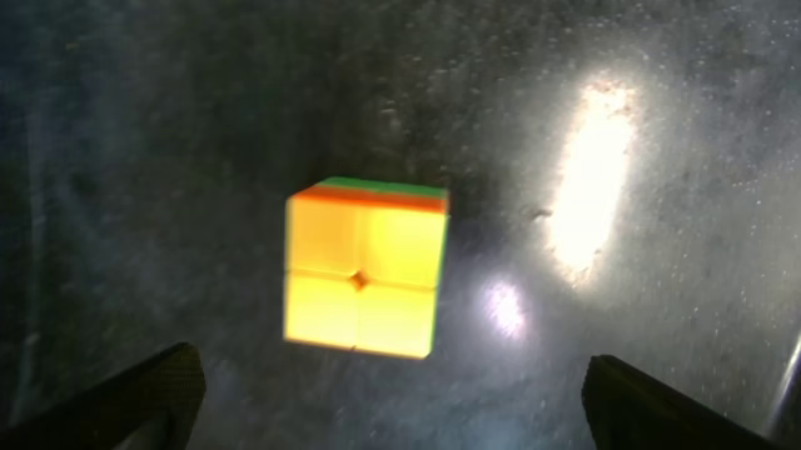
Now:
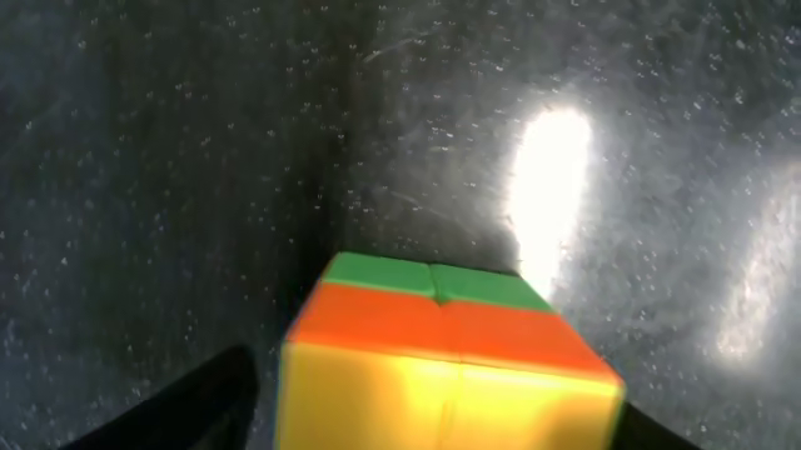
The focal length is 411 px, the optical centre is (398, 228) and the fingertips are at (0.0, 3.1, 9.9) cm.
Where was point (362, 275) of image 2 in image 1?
[342, 183]
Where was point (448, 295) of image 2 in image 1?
[385, 190]
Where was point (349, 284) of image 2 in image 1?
[332, 185]
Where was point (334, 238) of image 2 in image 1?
[328, 163]
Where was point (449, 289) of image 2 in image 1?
[389, 189]
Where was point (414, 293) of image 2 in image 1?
[368, 189]
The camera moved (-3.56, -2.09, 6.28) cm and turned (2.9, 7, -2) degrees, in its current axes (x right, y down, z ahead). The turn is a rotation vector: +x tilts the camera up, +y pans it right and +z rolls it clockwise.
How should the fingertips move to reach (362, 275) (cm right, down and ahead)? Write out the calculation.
Match in image 1: (342, 183)
Lens distortion: small
Without the rotation = (342, 183) rotated by (-2.9, -7, 2) degrees = (291, 200)
Parallax in y = 200 − 275 = -75 px
Pixels from centre = 200 − 228 = -28 px
Depth = (focal length × move down − pixels from centre × move ahead) ÷ parallax = (411 × (-2.09) − (-28) × 6.28) ÷ (-75) = (-858.99 − (-175.84)) ÷ (-75) = -683.15 ÷ (-75) = 9.1 cm
Right of the camera = (x − centre x) × depth ÷ focal length = (362 − 398) × 9.1 ÷ 411 = -0.8 cm
Down from the camera = (y − centre y) × depth ÷ focal length = (275 − 228) × 9.1 ÷ 411 = 1.0 cm
From the fingertips = (right, down, depth) − fingertips = (-0.8, 1.0, 9.1) − (0.0, 3.1, 9.9) = (-0.8, -2.1, -0.8) cm
Would closing now pinch that exact spot? no
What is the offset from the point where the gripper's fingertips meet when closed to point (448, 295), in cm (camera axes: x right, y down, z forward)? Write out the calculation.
Match in image 1: (385, 190)
Lens distortion: small
Without the rotation = (385, 190) rotated by (-2.9, -7, 2) degrees = (335, 209)
Parallax in x = 335 − 448 = -113 px
Pixels from centre = 335 − 398 = -63 px
Depth = (focal length × move right − pixels from centre × move ahead) ÷ parallax = (411 × (-3.56) − (-63) × 6.28) ÷ (-113) = (-1463.16 − (-395.64)) ÷ (-113) = -1067.52 ÷ (-113) = 9.4 cm
Right of the camera = (x − centre x) × depth ÷ focal length = (448 − 398) × 9.4 ÷ 411 = 1.1 cm
Down from the camera = (y − centre y) × depth ÷ focal length = (295 − 228) × 9.4 ÷ 411 = 1.5 cm
From the fingertips = (right, down, depth) − fingertips = (1.1, 1.5, 9.4) − (0.0, 3.1, 9.9) = (1.1, -1.6, -0.5) cm
Would closing now pinch that exact spot? maybe
